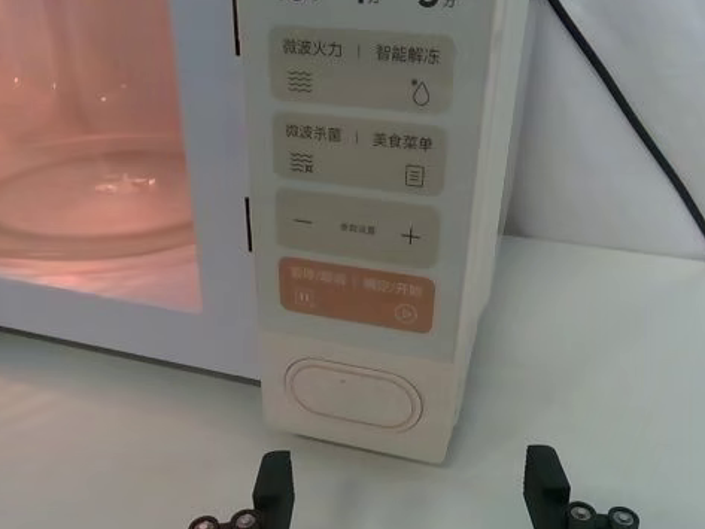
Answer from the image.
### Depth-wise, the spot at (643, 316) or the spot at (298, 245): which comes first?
The spot at (298, 245).

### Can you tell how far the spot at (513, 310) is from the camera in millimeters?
380 mm.

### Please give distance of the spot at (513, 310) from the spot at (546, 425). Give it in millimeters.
109 mm.

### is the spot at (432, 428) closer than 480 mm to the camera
Yep.

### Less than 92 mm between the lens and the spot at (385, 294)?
Nope.

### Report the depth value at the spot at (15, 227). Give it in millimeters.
356 mm.

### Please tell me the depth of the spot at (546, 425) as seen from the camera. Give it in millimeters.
283 mm.

